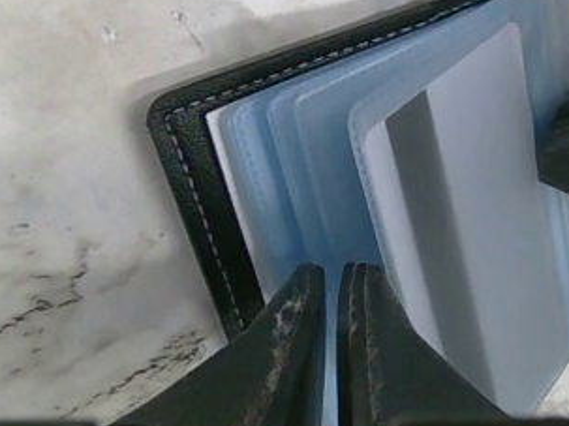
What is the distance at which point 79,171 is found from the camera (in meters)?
0.150

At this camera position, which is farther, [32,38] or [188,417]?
[32,38]

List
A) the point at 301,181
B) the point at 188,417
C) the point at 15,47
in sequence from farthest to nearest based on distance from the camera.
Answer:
1. the point at 301,181
2. the point at 15,47
3. the point at 188,417

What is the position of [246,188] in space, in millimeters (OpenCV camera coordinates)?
(-7, -5, 159)

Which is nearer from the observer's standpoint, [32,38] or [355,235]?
[32,38]

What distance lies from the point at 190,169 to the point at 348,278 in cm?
3.9

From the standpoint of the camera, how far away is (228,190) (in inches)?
6.21

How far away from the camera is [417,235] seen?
167 mm

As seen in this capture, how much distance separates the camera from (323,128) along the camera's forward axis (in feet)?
0.516

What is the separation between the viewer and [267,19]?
0.151 meters

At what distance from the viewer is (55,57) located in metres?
0.142

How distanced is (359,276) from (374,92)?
42 millimetres

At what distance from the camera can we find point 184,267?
164 mm

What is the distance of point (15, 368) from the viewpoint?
0.159 meters

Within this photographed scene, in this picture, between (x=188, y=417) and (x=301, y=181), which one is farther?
(x=301, y=181)

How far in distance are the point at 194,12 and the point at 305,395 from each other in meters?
0.075

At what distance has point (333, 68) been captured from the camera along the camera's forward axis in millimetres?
156

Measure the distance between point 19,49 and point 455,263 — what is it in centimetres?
9.5

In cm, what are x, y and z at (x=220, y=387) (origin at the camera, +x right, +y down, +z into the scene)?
(-0.7, 1.9, 9.0)

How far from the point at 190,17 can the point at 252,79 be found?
0.052 ft

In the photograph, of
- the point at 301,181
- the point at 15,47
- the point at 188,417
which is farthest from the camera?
the point at 301,181

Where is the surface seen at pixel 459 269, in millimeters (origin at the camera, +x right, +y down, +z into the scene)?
(38, 12, 174)

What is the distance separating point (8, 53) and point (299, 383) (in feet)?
0.256
